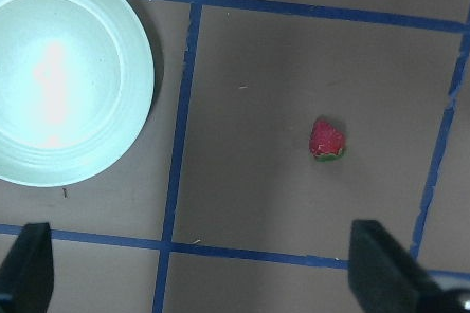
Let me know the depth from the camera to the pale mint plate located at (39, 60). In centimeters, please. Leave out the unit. 43.7
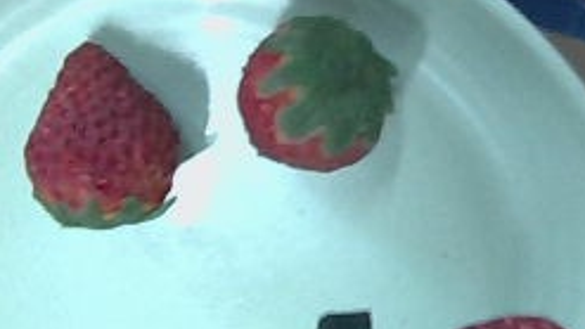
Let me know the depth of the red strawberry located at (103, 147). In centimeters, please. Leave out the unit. 22.5
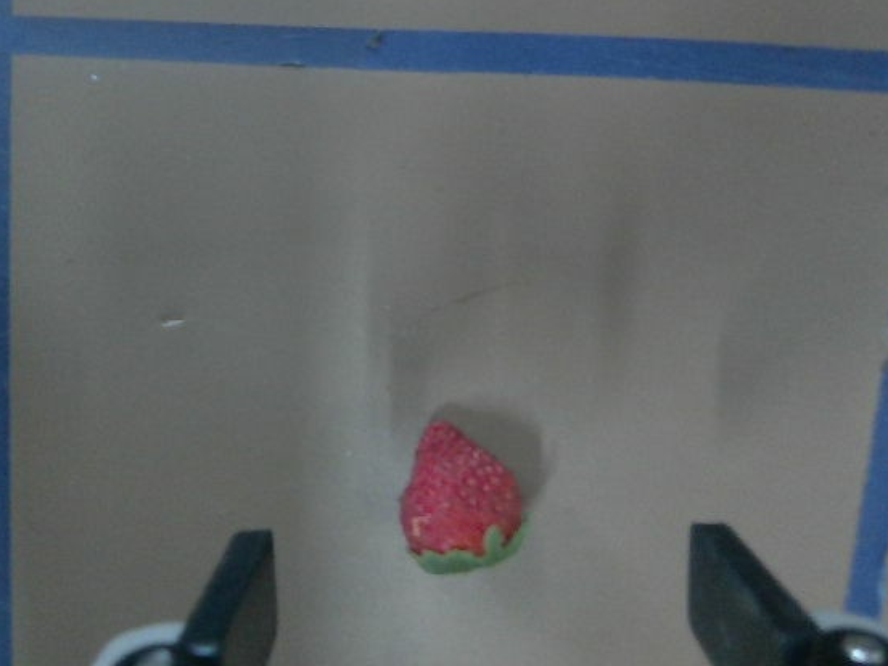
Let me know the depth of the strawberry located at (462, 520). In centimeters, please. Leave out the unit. 17.2
